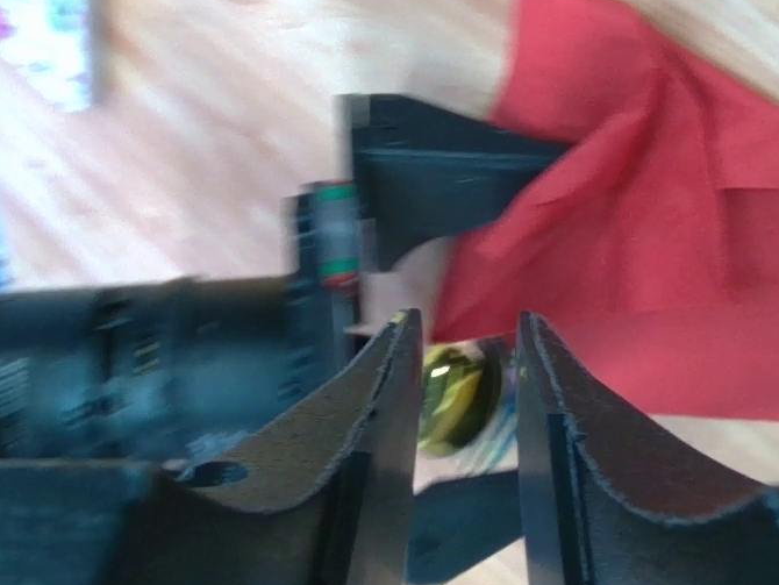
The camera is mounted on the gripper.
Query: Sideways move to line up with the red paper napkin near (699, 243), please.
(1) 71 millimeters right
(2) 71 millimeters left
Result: 1
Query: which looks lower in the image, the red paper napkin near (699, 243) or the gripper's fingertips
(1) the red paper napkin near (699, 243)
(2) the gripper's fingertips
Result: 2
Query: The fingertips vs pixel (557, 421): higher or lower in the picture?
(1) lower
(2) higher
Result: 2
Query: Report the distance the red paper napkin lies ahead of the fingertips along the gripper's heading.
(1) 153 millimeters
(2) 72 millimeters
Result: 2
